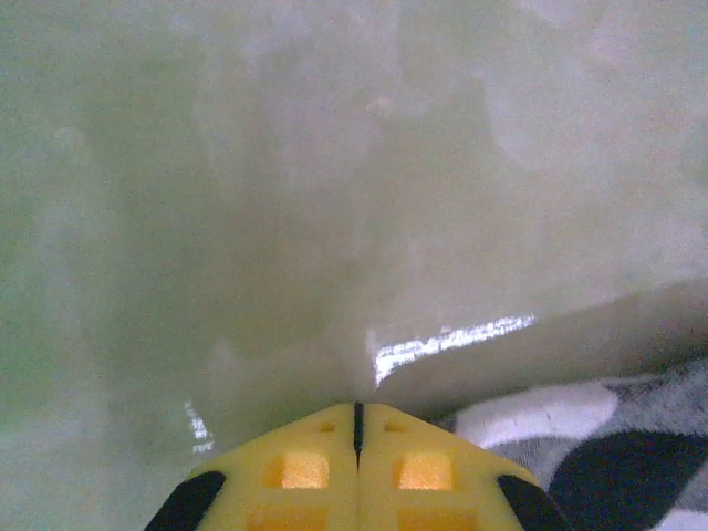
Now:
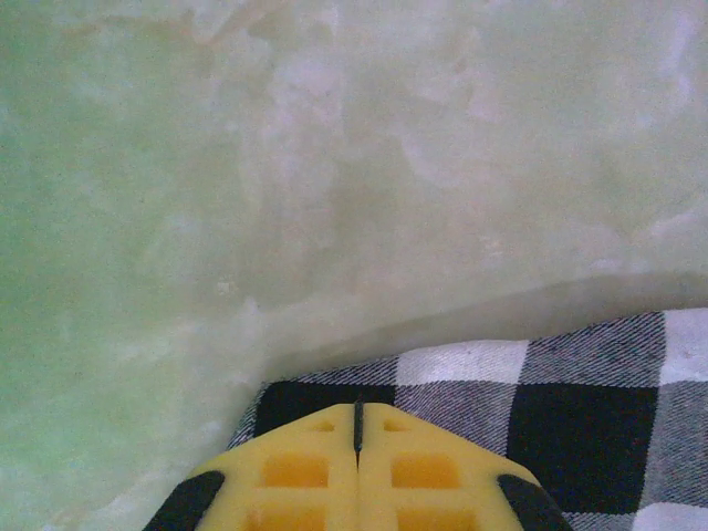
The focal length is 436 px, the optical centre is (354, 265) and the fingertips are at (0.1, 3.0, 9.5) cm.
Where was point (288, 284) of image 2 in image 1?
[286, 317]
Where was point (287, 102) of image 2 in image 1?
out of view
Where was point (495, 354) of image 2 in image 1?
[576, 414]
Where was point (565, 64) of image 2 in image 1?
out of view
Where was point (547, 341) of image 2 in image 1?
[637, 393]
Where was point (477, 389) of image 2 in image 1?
[535, 445]
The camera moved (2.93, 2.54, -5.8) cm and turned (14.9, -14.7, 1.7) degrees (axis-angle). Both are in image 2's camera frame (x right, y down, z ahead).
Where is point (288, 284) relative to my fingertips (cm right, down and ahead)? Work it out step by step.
Same point in image 1: (286, 317)
Lens distortion: small
Corrected for the turn = (286, 317) rotated by (-14.9, 14.7, -1.7) degrees = (402, 439)
Shift in y = 439 − 284 = 155 px
Pixels from centre = 439 − 265 = 174 px
Depth = (focal length × move down − pixels from centre × move ahead) ÷ shift = (436 × 2.54 − 174 × (-5.8)) ÷ 155 = (1107.44 − (-1009.2)) ÷ 155 = 2116.64 ÷ 155 = 13.7 cm
Right of the camera = (x − centre x) × depth ÷ focal length = (288 − 354) × 13.7 ÷ 436 = -2.1 cm
Down from the camera = (y − centre y) × depth ÷ focal length = (284 − 265) × 13.7 ÷ 436 = 0.6 cm
Offset = (right, down, depth) − fingertips = (-2.1, 0.6, 13.7) − (0.1, 3.0, 9.5) = (-2.2, -2.4, 4.2) cm
Would the fingertips close on that exact spot? no
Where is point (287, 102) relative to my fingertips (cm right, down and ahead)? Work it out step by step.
Same point in image 1: out of view, so can't triangulate
Estimated depth ≈ 13.2 cm
Right of the camera = (x − centre x) × depth ÷ focal length = (287 − 354) × 13.2 ÷ 436 = -2.0 cm
Down from the camera = (y − centre y) × depth ÷ focal length = (102 − 265) × 13.2 ÷ 436 = -4.9 cm
Offset = (right, down, depth) − fingertips = (-2.0, -4.9, 13.2) − (0.1, 3.0, 9.5) = (-2.1, -7.9, 3.7) cm
Would the fingertips close on that exact spot? no
